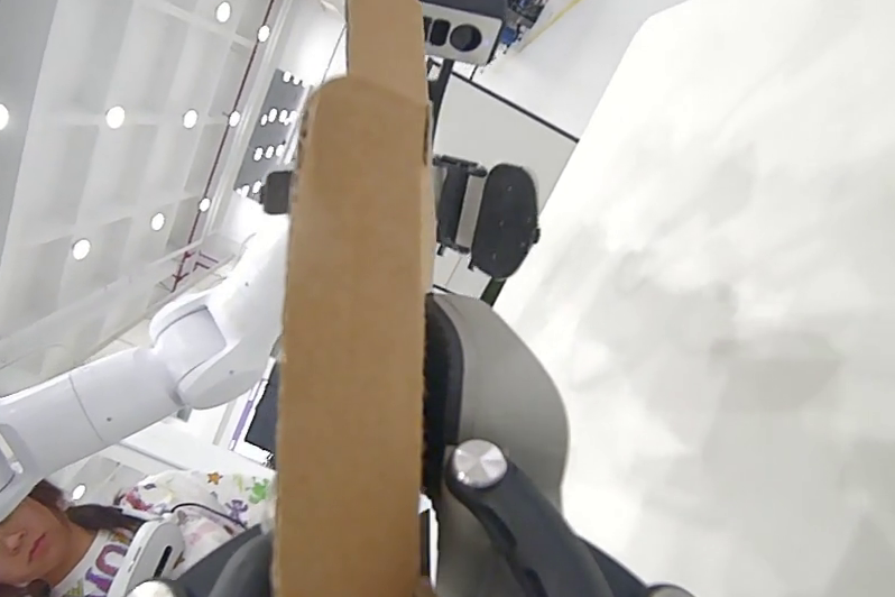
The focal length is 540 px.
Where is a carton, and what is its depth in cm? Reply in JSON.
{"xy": [353, 325], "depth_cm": 7.6}
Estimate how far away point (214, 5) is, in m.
5.311
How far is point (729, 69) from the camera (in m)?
0.373
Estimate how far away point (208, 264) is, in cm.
655.5
